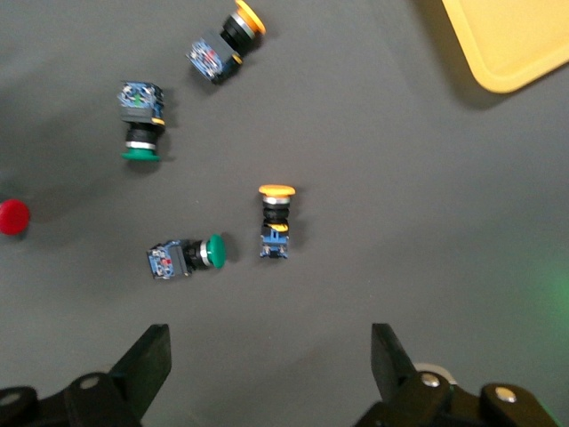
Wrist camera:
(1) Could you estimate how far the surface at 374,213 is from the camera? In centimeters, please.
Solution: 39.9 cm
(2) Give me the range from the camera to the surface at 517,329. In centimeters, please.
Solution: 43.2 cm
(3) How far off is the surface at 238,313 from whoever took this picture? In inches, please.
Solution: 16.4 in
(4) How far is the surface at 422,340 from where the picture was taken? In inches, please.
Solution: 17.0 in
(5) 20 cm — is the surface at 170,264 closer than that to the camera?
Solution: no
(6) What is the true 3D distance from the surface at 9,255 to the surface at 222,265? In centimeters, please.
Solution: 25.3 cm
